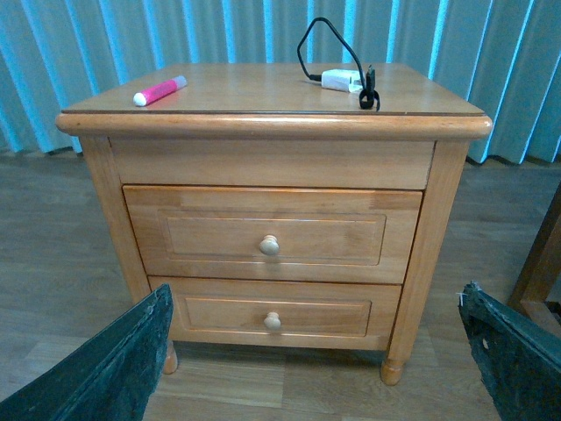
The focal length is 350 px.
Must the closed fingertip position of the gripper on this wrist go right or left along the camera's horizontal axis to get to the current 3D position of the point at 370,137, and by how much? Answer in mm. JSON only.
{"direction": "right", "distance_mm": 88}

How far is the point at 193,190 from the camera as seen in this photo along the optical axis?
0.43 meters

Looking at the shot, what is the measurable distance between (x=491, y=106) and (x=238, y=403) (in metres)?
1.32

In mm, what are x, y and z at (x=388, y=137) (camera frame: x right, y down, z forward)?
(115, -83, 371)

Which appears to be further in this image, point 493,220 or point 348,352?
point 493,220

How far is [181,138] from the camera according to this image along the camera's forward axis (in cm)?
39.2

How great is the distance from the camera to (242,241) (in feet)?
1.52

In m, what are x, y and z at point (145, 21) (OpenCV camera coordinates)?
(-0.488, -0.694, 1.240)

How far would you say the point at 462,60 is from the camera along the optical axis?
1.22m

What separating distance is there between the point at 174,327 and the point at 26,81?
1402 millimetres

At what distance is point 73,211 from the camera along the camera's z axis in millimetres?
1153

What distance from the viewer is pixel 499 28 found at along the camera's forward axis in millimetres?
1179

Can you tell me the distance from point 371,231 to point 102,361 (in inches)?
15.84

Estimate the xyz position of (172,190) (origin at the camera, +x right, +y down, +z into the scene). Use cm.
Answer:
(-13.4, -3.0, 43.0)

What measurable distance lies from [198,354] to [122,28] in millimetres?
1195

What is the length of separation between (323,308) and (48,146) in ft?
5.16

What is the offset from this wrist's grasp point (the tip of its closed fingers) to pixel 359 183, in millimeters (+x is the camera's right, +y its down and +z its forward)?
(85, -59, 310)

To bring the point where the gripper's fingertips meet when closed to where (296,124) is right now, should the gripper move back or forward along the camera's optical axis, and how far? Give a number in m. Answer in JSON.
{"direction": "forward", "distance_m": 0.269}

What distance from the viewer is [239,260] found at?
0.48 meters

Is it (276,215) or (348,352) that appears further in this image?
(348,352)

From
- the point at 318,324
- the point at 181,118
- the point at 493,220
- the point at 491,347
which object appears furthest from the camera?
the point at 493,220

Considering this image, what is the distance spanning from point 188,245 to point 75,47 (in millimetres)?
1249

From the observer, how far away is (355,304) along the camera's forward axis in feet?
1.69

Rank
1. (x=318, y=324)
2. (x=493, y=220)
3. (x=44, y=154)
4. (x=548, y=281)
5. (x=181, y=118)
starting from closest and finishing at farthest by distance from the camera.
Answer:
(x=181, y=118) < (x=318, y=324) < (x=548, y=281) < (x=493, y=220) < (x=44, y=154)

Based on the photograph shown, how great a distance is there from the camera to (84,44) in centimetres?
129.8

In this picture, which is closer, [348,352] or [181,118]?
[181,118]

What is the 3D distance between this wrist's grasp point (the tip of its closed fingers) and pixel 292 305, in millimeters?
437
